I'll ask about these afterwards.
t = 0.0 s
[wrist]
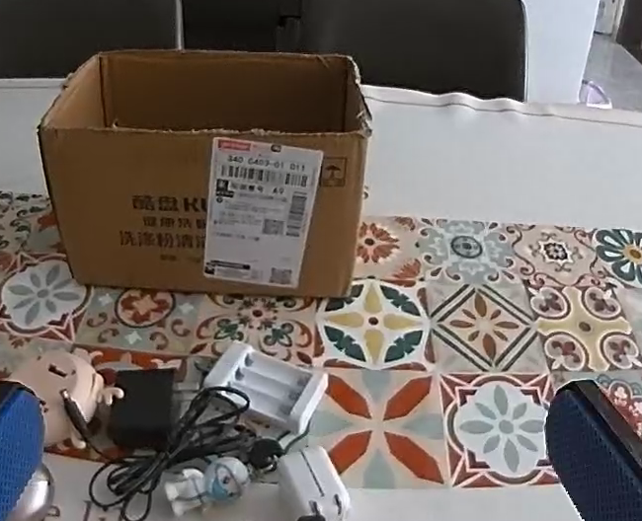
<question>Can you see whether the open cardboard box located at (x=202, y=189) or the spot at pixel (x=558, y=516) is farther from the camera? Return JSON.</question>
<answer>{"estimate": "open cardboard box located at (x=202, y=189)"}</answer>
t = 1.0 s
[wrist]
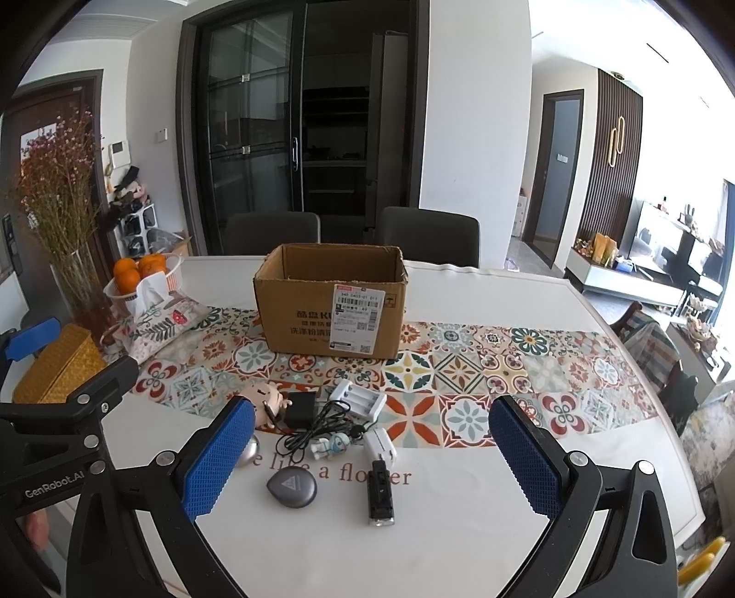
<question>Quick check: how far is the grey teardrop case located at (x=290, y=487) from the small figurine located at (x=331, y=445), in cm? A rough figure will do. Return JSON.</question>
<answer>{"estimate_cm": 8}</answer>
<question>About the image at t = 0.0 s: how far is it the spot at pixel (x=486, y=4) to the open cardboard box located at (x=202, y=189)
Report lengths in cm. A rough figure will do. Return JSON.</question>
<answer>{"estimate_cm": 71}</answer>
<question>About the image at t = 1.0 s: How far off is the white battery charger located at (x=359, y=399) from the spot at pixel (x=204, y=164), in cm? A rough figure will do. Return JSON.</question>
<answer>{"estimate_cm": 192}</answer>
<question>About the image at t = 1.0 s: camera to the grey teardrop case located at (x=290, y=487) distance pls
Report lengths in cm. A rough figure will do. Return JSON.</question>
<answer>{"estimate_cm": 27}</answer>
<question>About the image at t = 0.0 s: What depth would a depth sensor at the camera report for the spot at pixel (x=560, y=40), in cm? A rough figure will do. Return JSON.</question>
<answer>{"estimate_cm": 159}</answer>
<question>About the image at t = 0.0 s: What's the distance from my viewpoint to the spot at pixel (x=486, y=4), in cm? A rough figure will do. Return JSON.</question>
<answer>{"estimate_cm": 91}</answer>
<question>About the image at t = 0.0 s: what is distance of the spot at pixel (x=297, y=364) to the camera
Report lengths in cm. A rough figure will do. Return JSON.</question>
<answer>{"estimate_cm": 44}</answer>
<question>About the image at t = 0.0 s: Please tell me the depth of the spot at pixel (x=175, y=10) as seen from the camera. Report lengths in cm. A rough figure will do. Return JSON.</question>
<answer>{"estimate_cm": 83}</answer>
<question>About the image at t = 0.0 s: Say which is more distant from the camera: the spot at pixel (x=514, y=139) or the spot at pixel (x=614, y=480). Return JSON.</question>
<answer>{"estimate": "spot at pixel (x=514, y=139)"}</answer>
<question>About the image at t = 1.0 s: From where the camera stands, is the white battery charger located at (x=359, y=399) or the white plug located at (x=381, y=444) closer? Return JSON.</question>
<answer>{"estimate": "white plug"}</answer>
